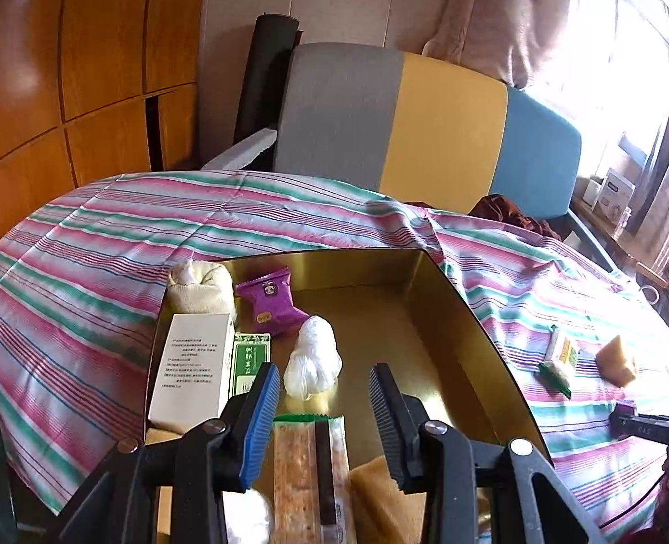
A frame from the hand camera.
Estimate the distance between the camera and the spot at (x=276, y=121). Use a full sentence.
The spot at (x=276, y=121) lies at roughly 97.2 cm from the camera.

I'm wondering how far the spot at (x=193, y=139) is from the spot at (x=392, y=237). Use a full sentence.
Between the spot at (x=392, y=237) and the spot at (x=193, y=139), the distance is 117.5 cm.

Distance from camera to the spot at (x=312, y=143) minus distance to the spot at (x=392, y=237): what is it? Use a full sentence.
The camera's distance to the spot at (x=312, y=143) is greater than its distance to the spot at (x=392, y=237) by 50.1 cm.

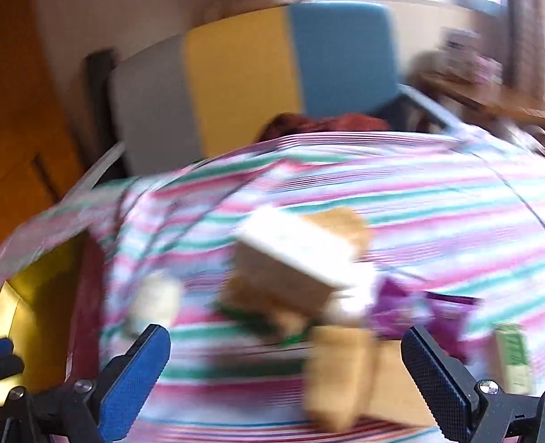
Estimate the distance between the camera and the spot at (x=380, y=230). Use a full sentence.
The spot at (x=380, y=230) lies at roughly 33.3 cm from the camera.

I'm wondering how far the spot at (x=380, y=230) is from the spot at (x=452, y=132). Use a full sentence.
Between the spot at (x=452, y=132) and the spot at (x=380, y=230), the distance is 44.1 cm.

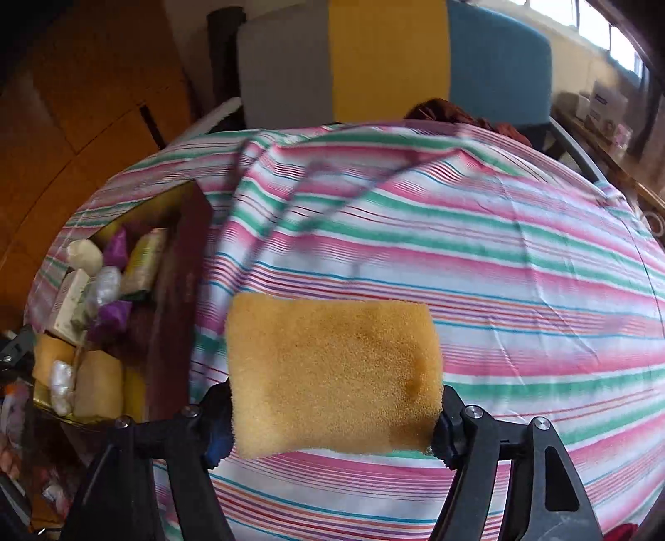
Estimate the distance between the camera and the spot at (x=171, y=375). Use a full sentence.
The spot at (x=171, y=375) lies at roughly 15.1 cm from the camera.

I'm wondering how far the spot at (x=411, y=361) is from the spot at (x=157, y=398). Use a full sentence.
Between the spot at (x=157, y=398) and the spot at (x=411, y=361), the distance is 15.6 cm.

